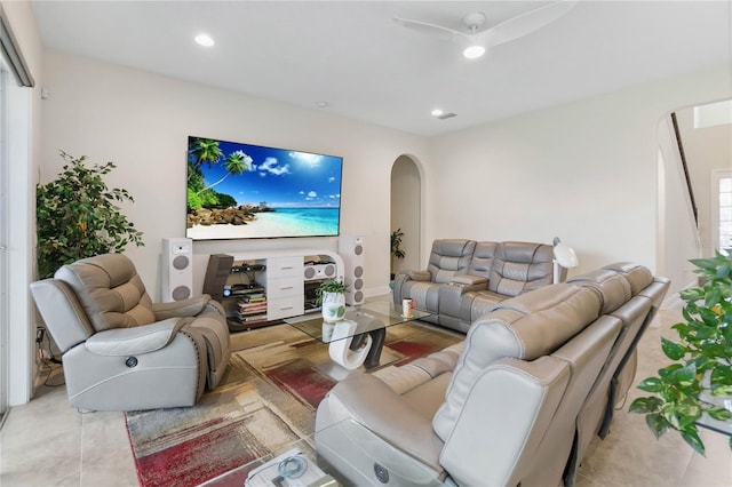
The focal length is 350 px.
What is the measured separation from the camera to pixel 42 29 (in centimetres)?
270

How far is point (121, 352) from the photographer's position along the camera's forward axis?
2.01 metres

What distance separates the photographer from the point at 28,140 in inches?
88.5

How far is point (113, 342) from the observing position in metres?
2.01

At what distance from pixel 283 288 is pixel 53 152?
239cm

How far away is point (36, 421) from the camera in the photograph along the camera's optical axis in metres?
2.05

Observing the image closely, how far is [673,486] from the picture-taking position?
1597mm

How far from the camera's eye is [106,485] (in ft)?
5.16

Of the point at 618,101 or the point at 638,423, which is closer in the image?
the point at 638,423

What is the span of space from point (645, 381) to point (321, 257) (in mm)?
4155

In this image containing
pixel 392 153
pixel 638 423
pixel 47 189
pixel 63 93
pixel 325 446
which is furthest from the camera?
pixel 392 153

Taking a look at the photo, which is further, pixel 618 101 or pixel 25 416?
pixel 618 101

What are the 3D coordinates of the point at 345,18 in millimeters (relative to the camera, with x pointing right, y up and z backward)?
(-146, 1641, -2568)

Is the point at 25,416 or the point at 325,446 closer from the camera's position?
the point at 325,446

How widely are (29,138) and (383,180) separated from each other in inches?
162

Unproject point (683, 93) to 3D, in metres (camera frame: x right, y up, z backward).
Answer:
(3.24, 1.54, -3.59)

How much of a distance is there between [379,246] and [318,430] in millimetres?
4210

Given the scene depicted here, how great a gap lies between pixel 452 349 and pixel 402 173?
5.09 meters

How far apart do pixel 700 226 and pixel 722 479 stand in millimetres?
6676

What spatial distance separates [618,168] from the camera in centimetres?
406

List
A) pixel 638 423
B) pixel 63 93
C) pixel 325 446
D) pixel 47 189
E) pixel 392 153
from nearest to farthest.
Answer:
pixel 325 446 < pixel 638 423 < pixel 47 189 < pixel 63 93 < pixel 392 153

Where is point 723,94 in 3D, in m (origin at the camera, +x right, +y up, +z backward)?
(3.44, 1.44, -3.38)

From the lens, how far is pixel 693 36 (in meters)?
2.85
